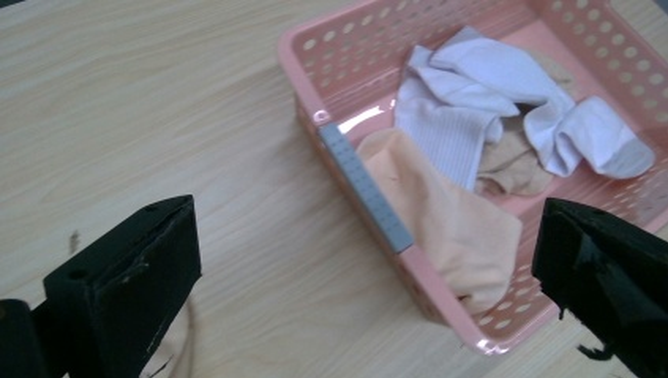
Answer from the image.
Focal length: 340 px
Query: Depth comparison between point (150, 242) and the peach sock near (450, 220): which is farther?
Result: The peach sock near (450, 220)
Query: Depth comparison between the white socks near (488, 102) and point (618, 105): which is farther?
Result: Point (618, 105)
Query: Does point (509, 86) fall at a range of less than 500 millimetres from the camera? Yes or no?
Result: Yes
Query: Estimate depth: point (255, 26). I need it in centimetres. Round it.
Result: 31 centimetres
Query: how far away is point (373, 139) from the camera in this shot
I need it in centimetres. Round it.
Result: 25 centimetres
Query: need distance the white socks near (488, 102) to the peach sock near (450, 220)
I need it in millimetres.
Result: 97 millimetres
